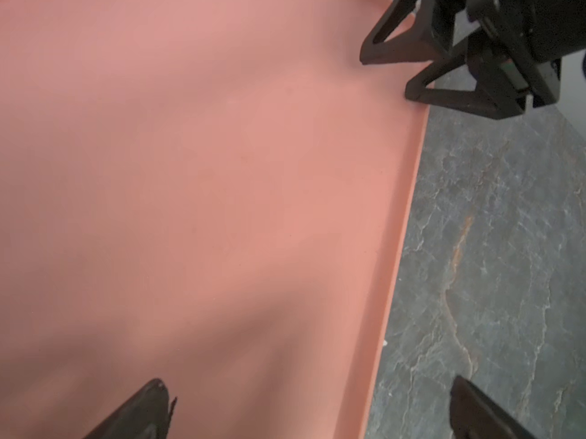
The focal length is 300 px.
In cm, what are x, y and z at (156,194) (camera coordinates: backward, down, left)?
(-16.6, -1.2, 7.2)

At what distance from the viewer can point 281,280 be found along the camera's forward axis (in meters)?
0.17

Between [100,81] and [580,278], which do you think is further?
[580,278]

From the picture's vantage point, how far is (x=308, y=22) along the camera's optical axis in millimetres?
253

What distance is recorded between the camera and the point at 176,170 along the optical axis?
17.4 centimetres

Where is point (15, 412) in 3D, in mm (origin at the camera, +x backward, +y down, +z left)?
(-121, 69, 105)

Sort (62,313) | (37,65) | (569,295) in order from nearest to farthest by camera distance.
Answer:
(62,313), (37,65), (569,295)

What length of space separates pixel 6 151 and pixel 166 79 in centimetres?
8.7

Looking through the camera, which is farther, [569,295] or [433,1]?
[569,295]

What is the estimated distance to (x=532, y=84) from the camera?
0.556ft

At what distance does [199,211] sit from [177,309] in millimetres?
49

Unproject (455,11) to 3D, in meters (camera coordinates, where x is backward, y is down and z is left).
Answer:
(-0.160, -0.106, -0.089)

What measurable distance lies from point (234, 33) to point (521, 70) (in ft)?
0.61

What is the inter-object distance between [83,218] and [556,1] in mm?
244

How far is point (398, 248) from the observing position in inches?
7.86

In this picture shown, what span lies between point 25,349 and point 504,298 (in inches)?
10.88

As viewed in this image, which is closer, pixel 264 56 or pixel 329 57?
pixel 264 56

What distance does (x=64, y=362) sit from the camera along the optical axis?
0.429 ft

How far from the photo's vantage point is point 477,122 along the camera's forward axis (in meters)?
0.28

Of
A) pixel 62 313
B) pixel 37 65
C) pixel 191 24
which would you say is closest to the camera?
pixel 62 313

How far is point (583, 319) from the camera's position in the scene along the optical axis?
0.23 m

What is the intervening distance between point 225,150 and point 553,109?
1.272ft

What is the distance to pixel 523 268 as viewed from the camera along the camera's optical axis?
23.0 centimetres
